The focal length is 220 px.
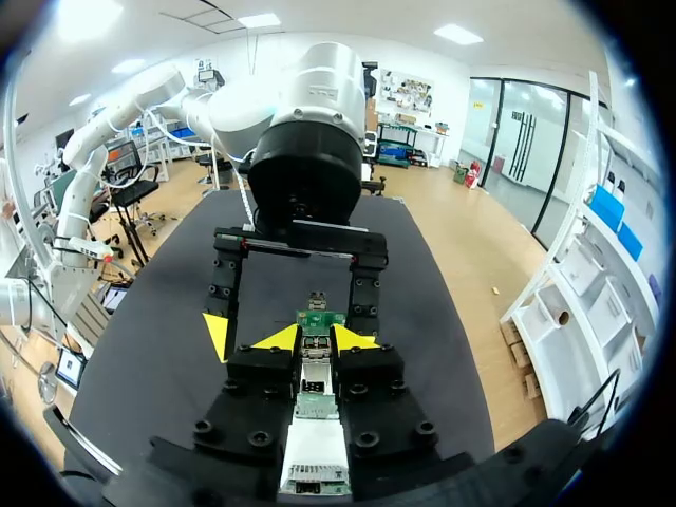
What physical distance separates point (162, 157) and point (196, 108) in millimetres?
3873

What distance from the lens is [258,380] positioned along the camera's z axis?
0.071 metres

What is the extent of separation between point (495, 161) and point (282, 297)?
180.65 inches

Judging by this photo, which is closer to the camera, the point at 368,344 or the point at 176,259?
the point at 368,344

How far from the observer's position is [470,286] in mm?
1417

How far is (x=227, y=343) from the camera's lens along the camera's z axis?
0.140 meters

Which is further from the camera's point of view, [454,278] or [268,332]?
[454,278]

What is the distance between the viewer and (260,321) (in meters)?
0.336

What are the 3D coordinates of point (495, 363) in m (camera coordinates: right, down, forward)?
(1.029, 0.707, 0.893)

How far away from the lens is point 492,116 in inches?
107.25

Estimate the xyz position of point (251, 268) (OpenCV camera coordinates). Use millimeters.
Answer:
(-144, 46, 431)

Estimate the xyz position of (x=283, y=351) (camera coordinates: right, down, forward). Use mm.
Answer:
(-17, 44, 85)

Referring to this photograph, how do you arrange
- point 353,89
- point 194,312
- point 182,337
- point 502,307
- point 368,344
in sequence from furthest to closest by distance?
point 502,307 → point 194,312 → point 182,337 → point 353,89 → point 368,344

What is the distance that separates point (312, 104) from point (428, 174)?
3.858m

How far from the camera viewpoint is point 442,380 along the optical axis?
0.255 metres

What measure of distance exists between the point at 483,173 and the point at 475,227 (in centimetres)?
219.4

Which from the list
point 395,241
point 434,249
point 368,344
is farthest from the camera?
point 434,249

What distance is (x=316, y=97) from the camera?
0.163m

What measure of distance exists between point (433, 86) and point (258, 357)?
4.687 m

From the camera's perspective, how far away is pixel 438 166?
3861mm

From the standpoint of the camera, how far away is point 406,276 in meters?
0.437

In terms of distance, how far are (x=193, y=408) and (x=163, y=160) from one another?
415.2cm

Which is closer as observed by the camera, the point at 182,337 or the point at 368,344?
the point at 368,344
